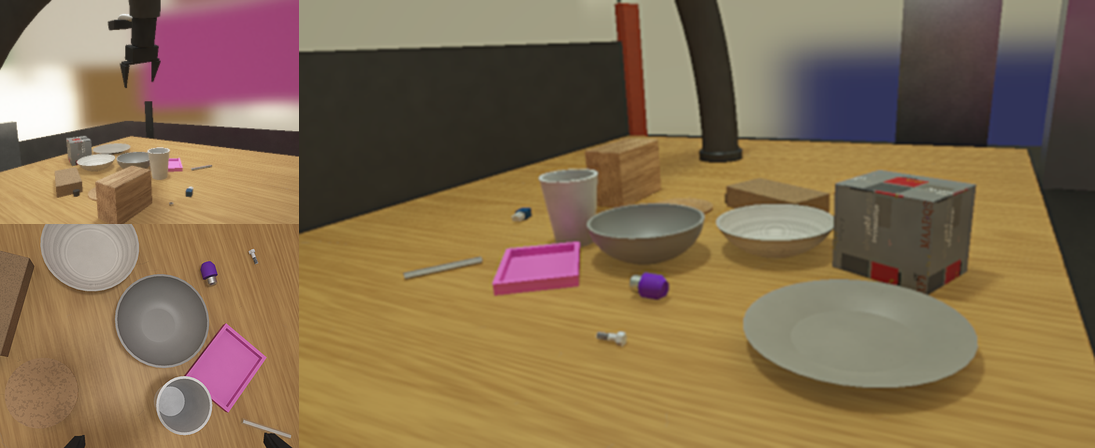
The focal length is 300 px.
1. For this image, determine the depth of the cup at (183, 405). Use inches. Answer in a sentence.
The z-distance from the camera to the cup at (183, 405) is 17.2 inches.
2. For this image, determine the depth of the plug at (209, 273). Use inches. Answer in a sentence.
The z-distance from the camera to the plug at (209, 273) is 17.9 inches.
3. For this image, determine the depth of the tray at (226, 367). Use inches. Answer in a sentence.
The z-distance from the camera to the tray at (226, 367) is 18.0 inches.
